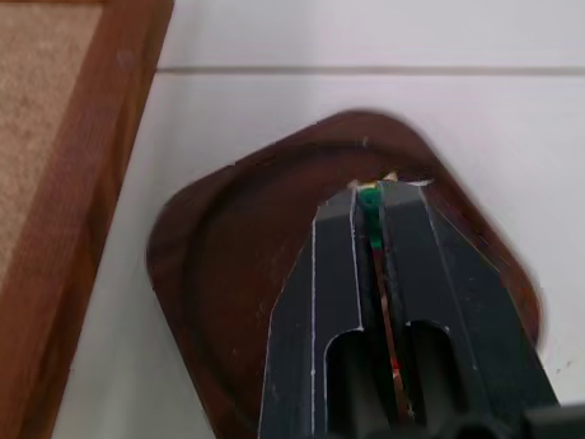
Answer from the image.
(1) How far back is the surface at (8, 55) relative to the surface at (99, 322), as seen by the camera? Roughly is fine.
Solution: 0.03 m.
(2) How far is the surface at (216, 70) from me, looking through this camera? Roughly is fine.
Solution: 0.18 m.
(3) How much distance separates the camera from the surface at (123, 85)? Roughly is fine.
Solution: 0.17 m.
